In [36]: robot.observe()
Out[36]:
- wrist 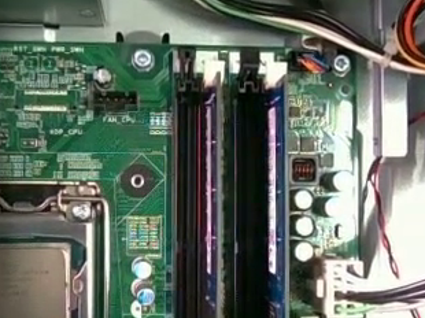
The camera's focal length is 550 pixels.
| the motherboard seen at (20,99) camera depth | 0.191 meters |
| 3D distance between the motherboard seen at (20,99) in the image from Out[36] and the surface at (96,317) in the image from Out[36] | 0.082 meters |
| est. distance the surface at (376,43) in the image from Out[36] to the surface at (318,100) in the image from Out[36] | 0.036 meters |
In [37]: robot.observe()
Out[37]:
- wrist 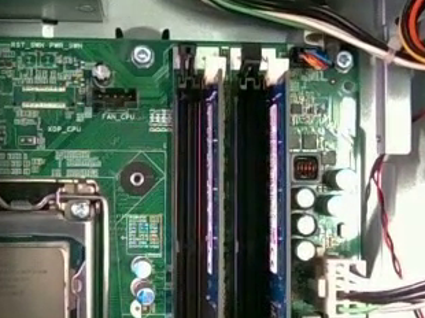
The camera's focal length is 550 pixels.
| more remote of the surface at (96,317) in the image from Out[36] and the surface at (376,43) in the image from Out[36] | the surface at (376,43) in the image from Out[36] |
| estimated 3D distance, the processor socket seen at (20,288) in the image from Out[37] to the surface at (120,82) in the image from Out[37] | 0.078 meters |
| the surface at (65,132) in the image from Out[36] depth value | 0.191 meters |
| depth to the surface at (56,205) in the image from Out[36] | 0.186 meters |
